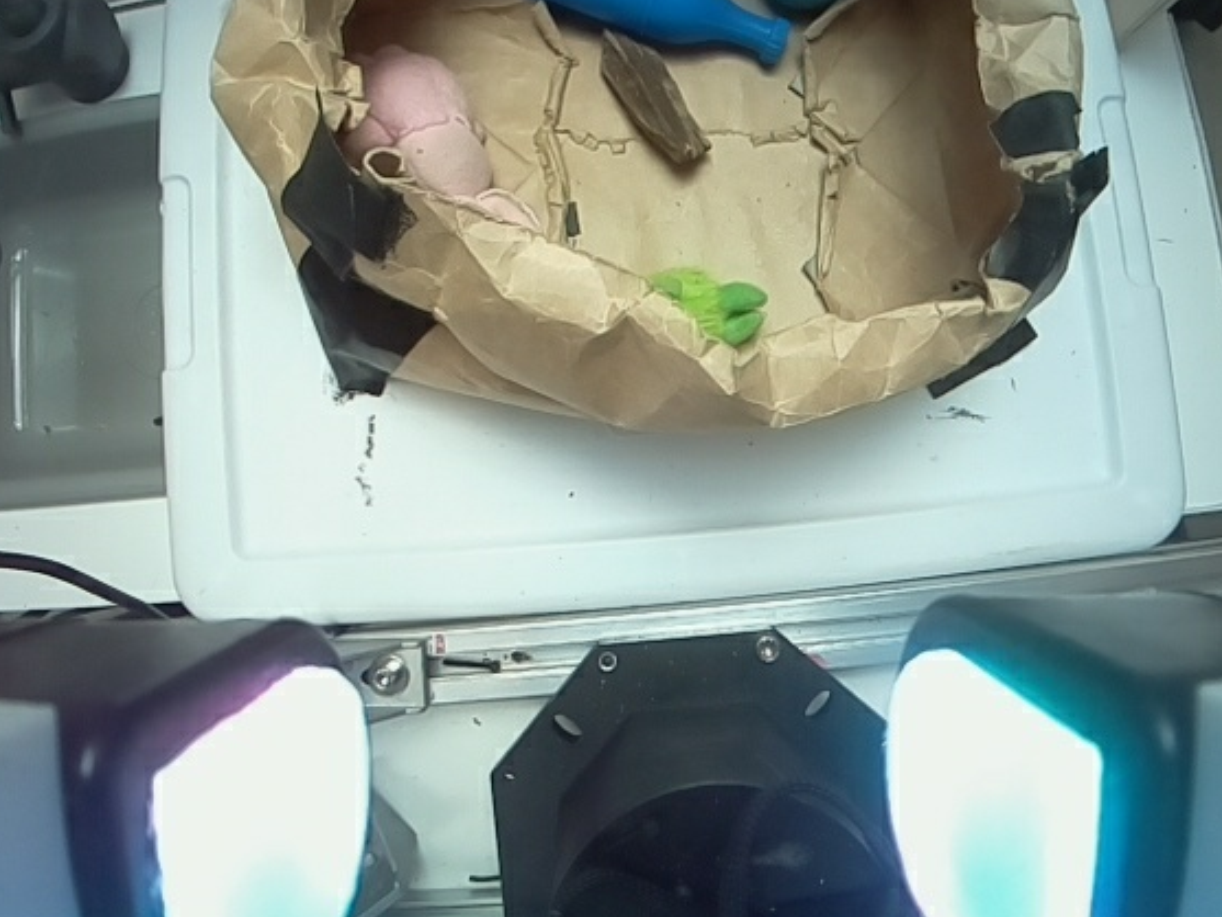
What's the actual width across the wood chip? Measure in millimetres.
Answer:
About 25 millimeters across.
